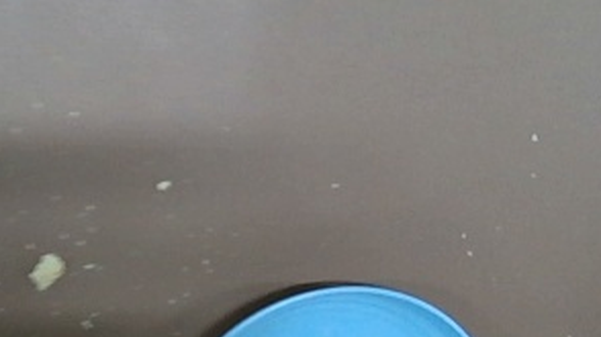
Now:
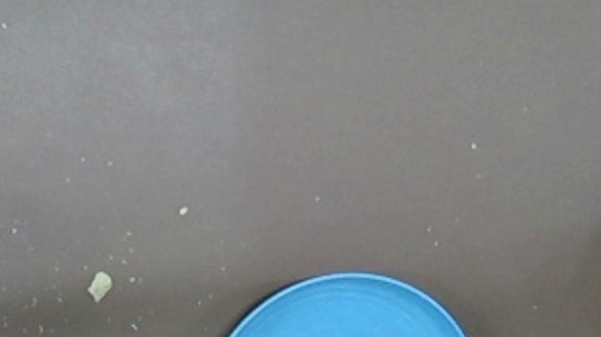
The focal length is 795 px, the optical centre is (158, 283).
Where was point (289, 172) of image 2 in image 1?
[303, 148]
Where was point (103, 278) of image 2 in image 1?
[51, 262]
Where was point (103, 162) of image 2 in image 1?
[64, 111]
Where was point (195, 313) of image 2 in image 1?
[164, 314]
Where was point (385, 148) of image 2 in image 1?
[427, 129]
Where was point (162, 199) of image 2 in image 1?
[137, 167]
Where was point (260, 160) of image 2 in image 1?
[269, 129]
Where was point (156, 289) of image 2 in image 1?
[118, 280]
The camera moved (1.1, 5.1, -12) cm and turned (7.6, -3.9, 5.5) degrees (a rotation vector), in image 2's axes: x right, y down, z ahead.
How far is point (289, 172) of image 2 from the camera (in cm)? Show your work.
Same point in image 1: (303, 148)
Lens distortion: small
Corrected for the turn = (303, 148) rotated by (-7.6, 3.9, -5.5) degrees = (348, 238)
Disparity in y = 238 - 172 = 66 px
Pixels from centre = 238 - 283 = -45 px
Depth = (focal length × move down - pixels from centre × move ahead) / disparity = (795 × 5.1 - (-45) × (-12)) / 66 = (4054.5 - 540) / 66 = 3514.5 / 66 = 53.2 cm
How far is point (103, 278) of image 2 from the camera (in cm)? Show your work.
Same point in image 1: (51, 262)
Lens distortion: small
Corrected for the turn = (51, 262) rotated by (-7.6, 3.9, -5.5) degrees = (109, 375)
Disparity in y = 375 - 278 = 97 px
Pixels from centre = 375 - 283 = 92 px
Depth = (focal length × move down - pixels from centre × move ahead) / disparity = (795 × 5.1 - 92 × (-12)) / 97 = (4054.5 - (-1104)) / 97 = 5158.5 / 97 = 53.2 cm
